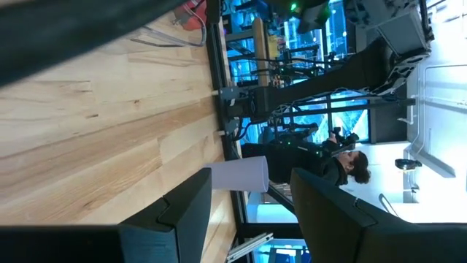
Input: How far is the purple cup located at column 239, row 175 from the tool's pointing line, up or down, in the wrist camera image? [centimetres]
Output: down: 19.7
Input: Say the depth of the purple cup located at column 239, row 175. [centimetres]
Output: 49.8
